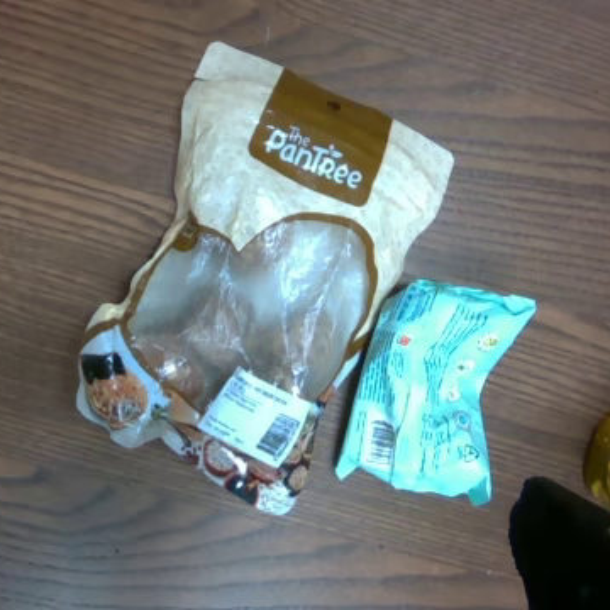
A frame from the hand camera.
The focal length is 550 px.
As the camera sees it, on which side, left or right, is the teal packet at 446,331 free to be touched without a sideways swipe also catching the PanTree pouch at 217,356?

right

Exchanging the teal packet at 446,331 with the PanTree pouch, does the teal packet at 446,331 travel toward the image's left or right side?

left

